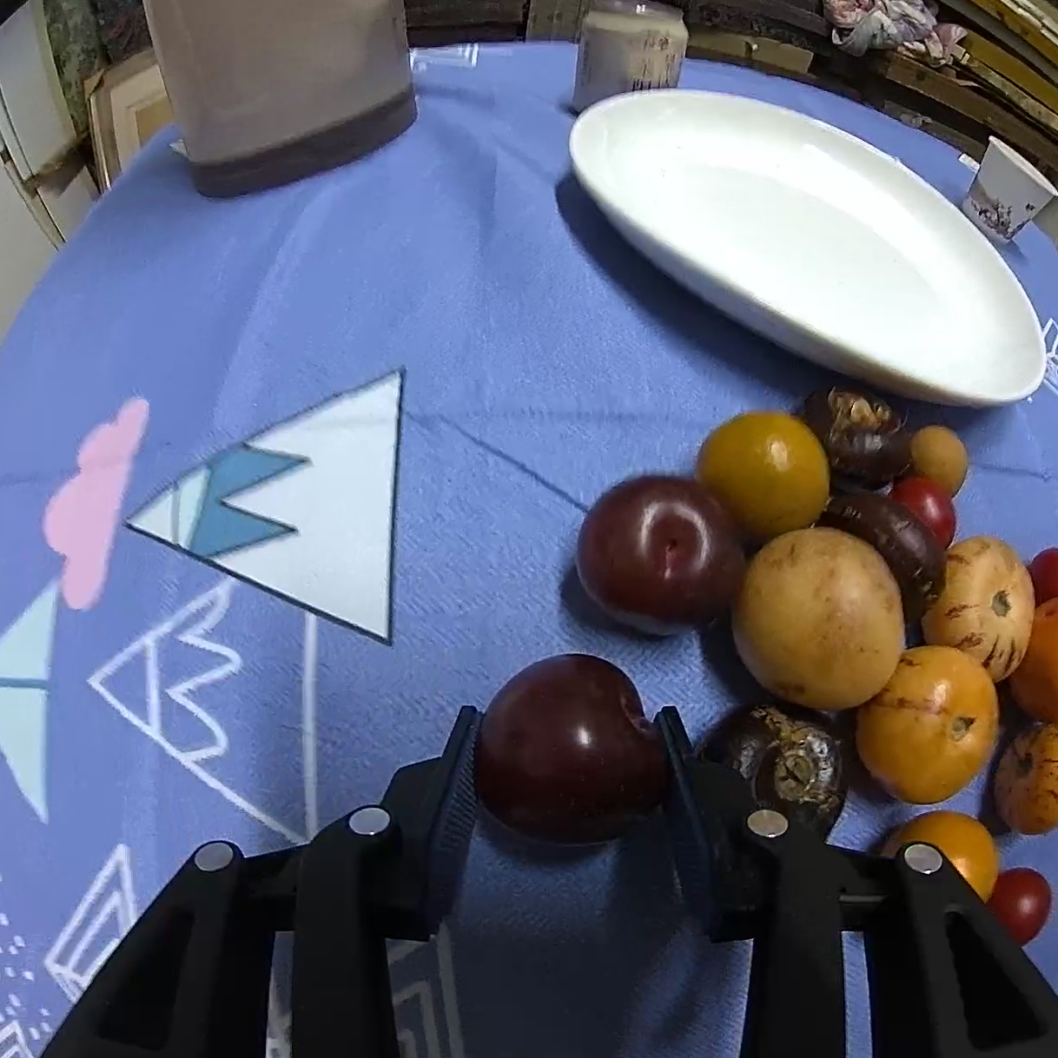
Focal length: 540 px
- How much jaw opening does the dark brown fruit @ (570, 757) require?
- 3.7 centimetres.
